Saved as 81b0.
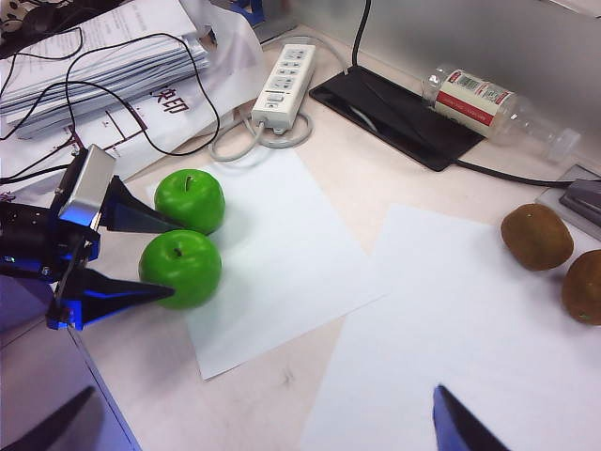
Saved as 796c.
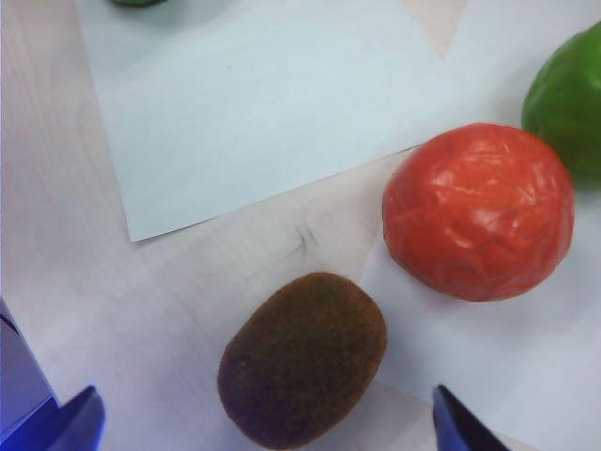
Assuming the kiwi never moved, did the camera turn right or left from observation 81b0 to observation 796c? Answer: right
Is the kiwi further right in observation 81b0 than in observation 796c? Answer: yes
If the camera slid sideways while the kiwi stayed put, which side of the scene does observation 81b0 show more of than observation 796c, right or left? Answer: left
